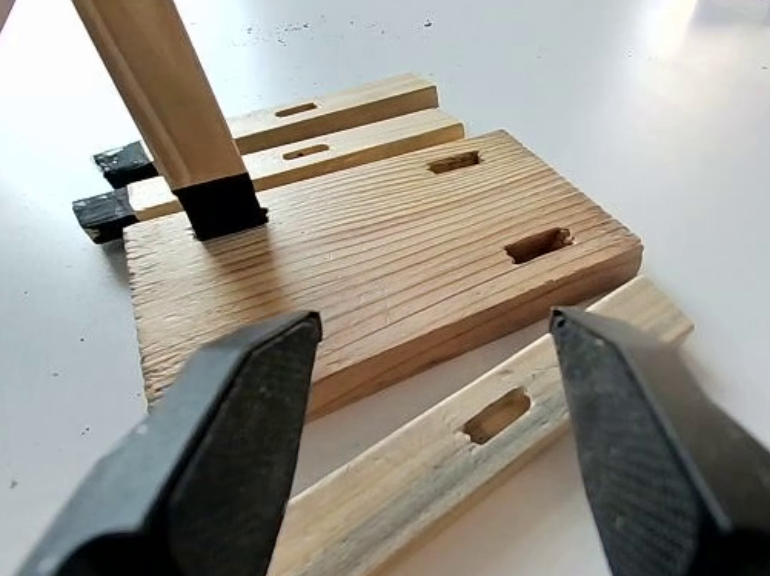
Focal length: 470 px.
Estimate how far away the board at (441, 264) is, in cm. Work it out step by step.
Real span ≈ 20.8 cm
Edge pixels: (141, 343), (617, 219)
Span in pixels = sqrt((617 - 141)^2 + (343 - 219)^2) = 492 px
Distance = focal length * real span / span in pixels = 470 * 20.8 / 492 = 19.9 cm
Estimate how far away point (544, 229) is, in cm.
21.8
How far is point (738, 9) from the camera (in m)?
0.558
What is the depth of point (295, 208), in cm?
23.0
